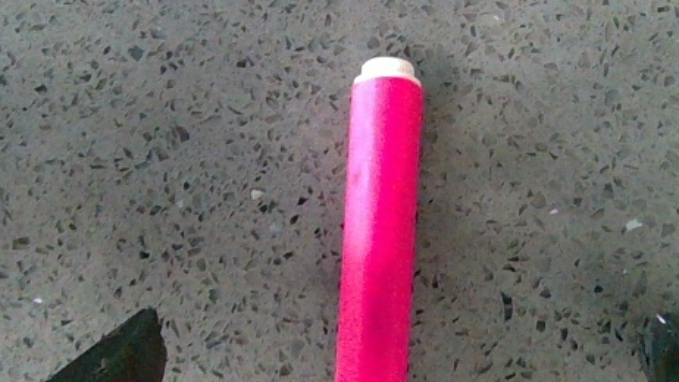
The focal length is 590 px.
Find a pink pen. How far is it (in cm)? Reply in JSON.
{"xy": [378, 253], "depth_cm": 11.9}
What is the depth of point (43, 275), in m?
0.14
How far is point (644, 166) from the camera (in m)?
0.13
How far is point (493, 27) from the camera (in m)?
0.13
